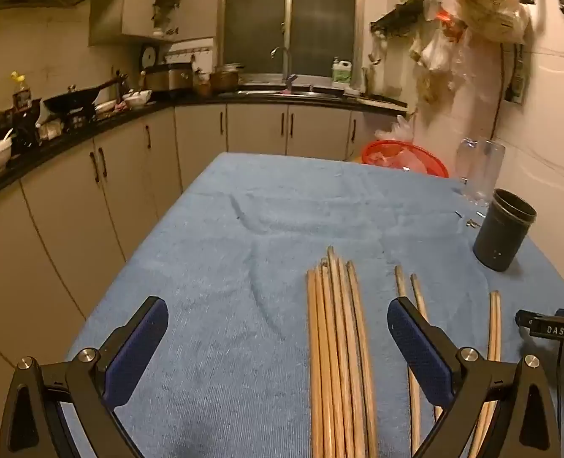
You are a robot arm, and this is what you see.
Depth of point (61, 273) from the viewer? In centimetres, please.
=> 65.2 cm.
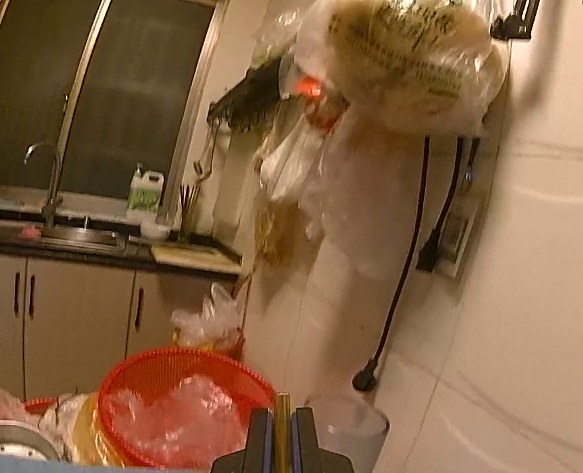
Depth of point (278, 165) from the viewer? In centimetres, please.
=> 87.1 cm.
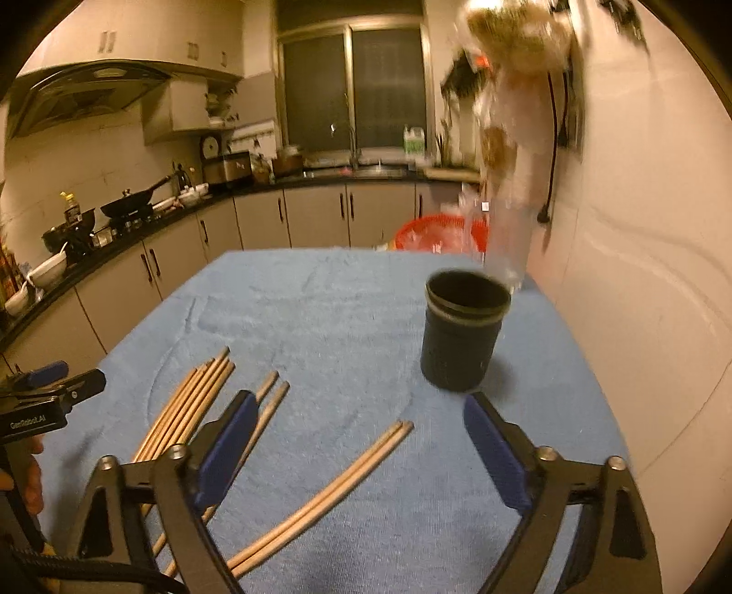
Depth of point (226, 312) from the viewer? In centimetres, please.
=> 40.4 cm.
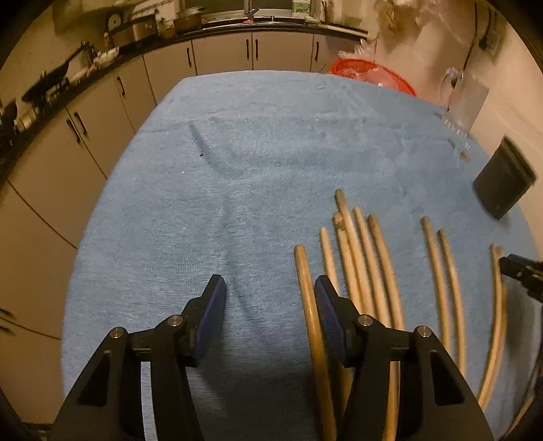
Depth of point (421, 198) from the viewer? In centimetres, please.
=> 16.9 cm.
